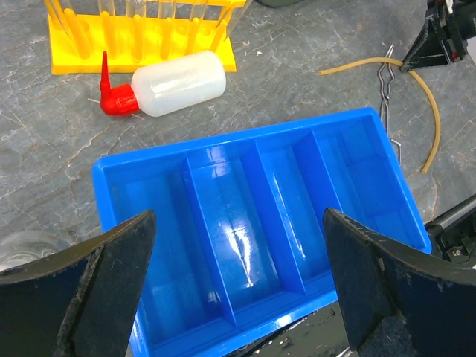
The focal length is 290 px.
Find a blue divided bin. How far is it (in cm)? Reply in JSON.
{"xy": [239, 268], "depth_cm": 35.7}
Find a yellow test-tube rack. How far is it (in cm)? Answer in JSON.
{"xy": [137, 40], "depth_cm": 34.4}
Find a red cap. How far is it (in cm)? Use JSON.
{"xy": [117, 100], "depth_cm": 32.3}
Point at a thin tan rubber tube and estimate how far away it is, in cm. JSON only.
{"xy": [375, 59], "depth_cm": 52.7}
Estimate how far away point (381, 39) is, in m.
0.55
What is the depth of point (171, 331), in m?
0.32
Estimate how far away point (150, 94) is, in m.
0.33
